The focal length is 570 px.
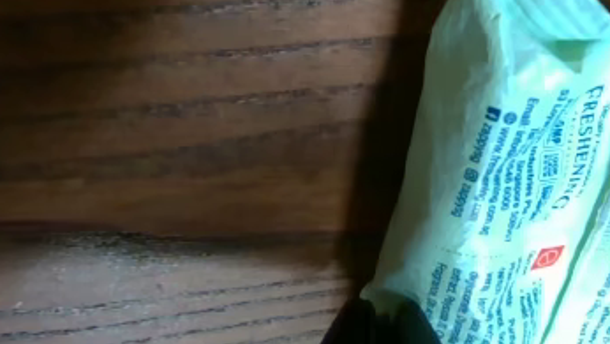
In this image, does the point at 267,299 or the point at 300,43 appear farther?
the point at 267,299

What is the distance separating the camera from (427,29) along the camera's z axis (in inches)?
3.37

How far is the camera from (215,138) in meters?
0.085

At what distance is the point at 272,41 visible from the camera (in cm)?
8.0

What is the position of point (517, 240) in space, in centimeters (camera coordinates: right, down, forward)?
(3.1, 1.0, 8.1)

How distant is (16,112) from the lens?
0.076 meters

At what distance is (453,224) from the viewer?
0.079 meters

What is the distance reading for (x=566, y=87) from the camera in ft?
0.225

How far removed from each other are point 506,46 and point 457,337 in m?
0.047

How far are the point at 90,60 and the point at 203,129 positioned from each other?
0.017 m

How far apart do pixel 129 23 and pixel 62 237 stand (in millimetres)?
33

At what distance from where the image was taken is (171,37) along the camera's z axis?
0.076 meters

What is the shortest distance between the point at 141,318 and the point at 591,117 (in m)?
0.076

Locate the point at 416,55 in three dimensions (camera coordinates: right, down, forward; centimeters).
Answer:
(1.8, -1.8, 8.8)

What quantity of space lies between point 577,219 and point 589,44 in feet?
0.092

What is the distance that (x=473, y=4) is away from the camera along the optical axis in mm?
67

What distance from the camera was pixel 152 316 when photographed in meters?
0.099

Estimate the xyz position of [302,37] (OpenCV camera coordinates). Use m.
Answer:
(0.000, -0.019, 0.081)

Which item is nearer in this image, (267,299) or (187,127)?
(187,127)

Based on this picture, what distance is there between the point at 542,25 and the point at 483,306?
0.043 metres
